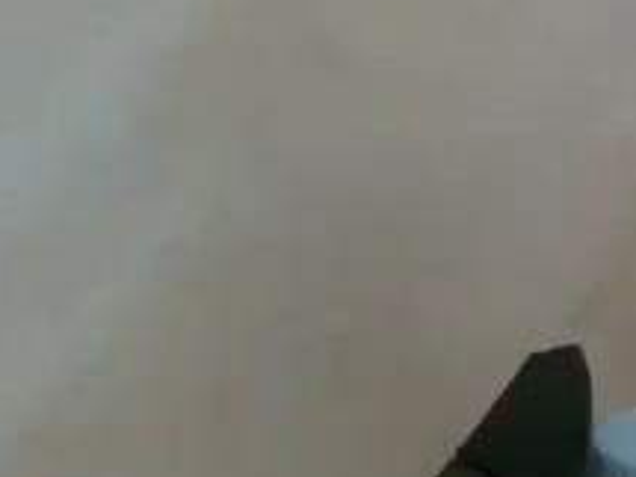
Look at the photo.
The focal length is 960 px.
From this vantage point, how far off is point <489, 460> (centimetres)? 7.6 cm
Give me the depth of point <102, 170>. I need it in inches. 5.2 in
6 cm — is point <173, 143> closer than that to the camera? no
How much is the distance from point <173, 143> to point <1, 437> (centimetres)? 4.1 cm
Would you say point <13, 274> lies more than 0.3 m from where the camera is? no
